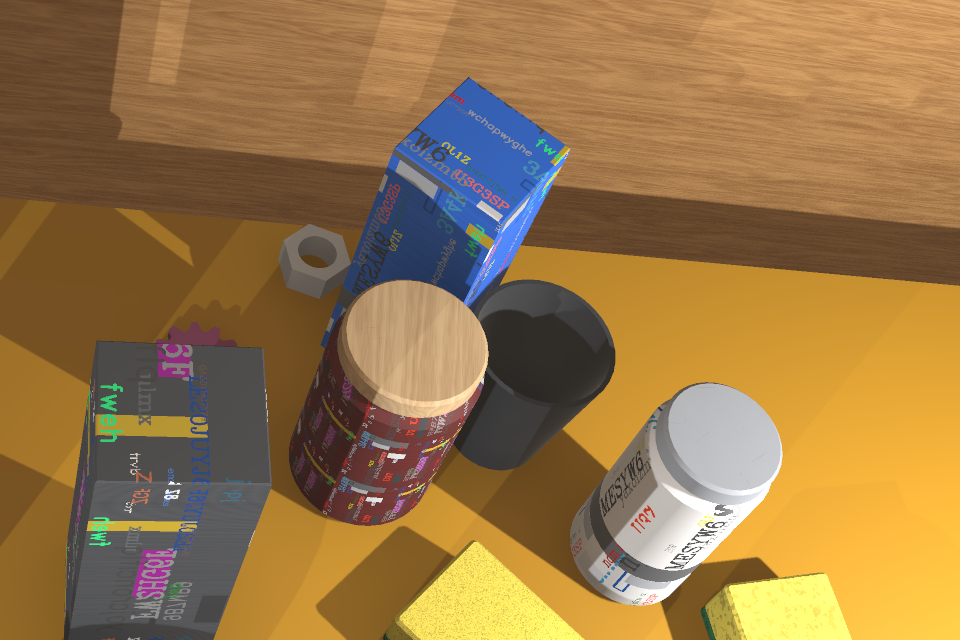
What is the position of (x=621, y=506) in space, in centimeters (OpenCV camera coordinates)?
(7.8, 10.3, 80.0)

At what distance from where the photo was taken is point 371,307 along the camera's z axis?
2.475ft

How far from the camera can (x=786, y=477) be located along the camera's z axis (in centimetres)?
94.7

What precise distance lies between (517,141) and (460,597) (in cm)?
25.1

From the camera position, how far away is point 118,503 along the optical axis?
0.60 meters

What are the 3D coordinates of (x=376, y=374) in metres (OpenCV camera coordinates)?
(-0.052, 0.027, 0.732)

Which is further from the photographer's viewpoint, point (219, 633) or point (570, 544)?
point (570, 544)

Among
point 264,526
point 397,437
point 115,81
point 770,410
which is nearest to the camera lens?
point 397,437

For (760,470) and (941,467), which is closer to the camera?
(760,470)

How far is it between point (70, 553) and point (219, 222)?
0.27 meters

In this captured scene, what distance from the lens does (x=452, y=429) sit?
76.4 centimetres

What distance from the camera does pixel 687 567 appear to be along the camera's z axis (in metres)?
0.82

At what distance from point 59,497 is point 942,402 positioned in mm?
603

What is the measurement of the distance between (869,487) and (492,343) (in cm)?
28.1

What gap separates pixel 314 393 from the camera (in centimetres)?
78.2

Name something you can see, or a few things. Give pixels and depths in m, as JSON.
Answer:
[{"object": "nut", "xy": [320, 248], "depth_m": 0.929}, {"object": "jar", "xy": [675, 493], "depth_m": 0.759}]

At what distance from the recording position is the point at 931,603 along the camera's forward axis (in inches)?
36.42

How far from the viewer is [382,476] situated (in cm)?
78.4
